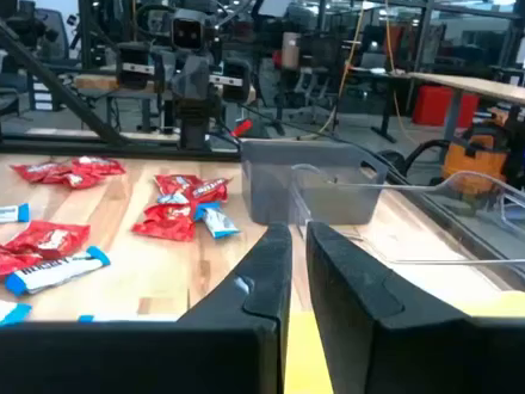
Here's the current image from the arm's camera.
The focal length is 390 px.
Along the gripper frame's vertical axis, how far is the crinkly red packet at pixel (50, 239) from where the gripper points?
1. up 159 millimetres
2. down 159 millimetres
2
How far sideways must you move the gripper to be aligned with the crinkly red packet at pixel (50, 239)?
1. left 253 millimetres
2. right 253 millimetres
1
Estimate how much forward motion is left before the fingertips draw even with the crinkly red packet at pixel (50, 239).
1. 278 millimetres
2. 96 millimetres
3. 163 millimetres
1
